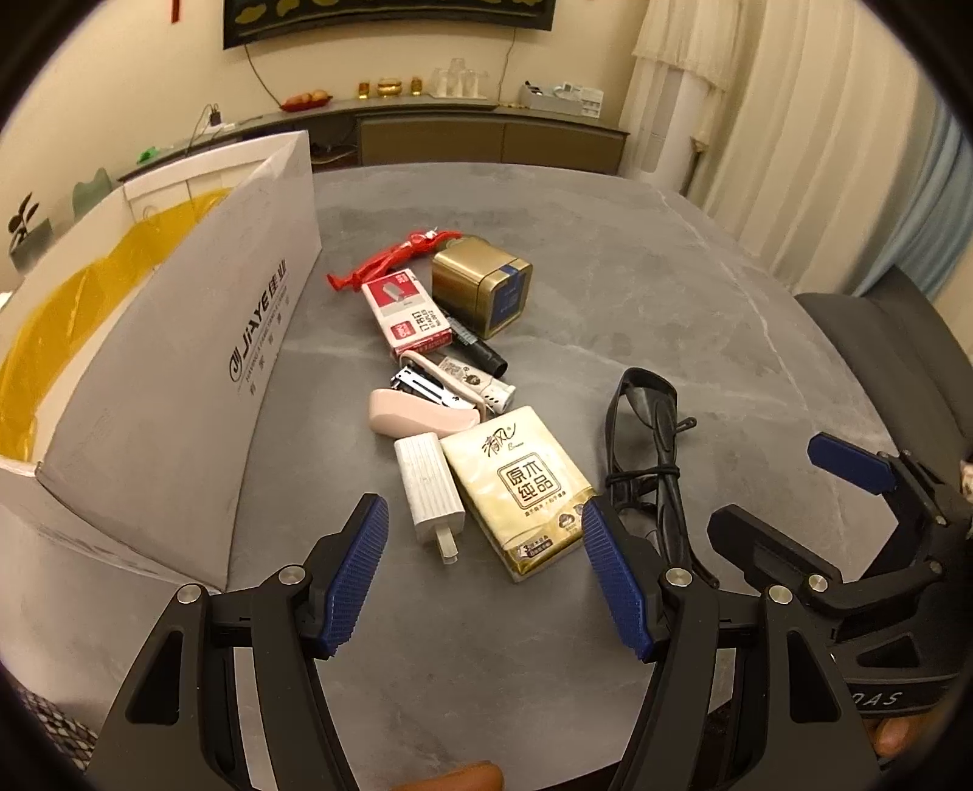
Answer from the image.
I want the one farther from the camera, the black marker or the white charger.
The black marker.
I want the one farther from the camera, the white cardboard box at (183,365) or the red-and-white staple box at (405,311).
The red-and-white staple box.
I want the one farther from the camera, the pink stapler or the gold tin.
The gold tin.
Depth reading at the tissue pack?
164 millimetres.
